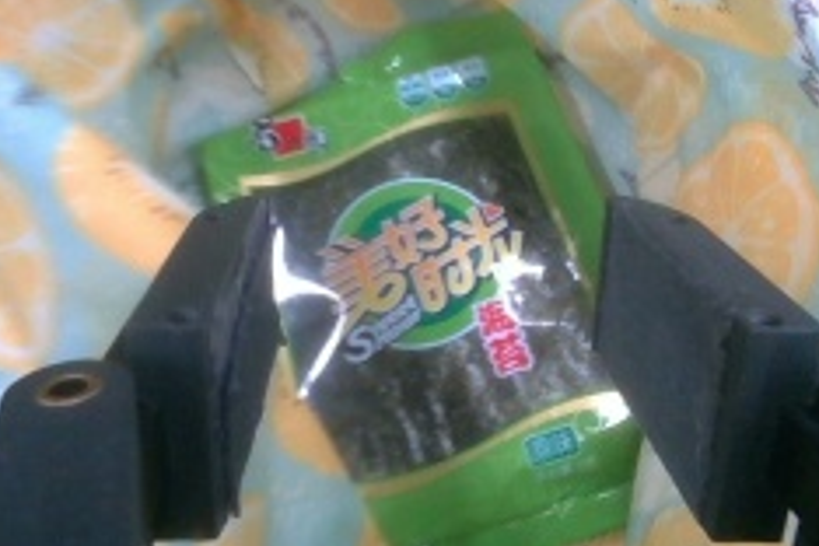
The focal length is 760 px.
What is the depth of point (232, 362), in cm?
7.8
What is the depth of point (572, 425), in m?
0.184
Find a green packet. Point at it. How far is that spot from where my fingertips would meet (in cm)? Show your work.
Where the fingertips would meet: at (425, 257), depth ≈ 11.2 cm
Green packet: at (421, 166), depth ≈ 22.0 cm
Ahead = object depth − fingertip depth = 22.0 − 11.2 = 10.8 cm
Right of the fingertips ≈ 0.8 cm
Down from the fingertips ≈ -1.8 cm
Straight-line distance = √(ahead² + right² + down²) = √(10.8² + 0.8² + (-1.8)²) = 11.0 cm
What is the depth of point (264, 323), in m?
0.093
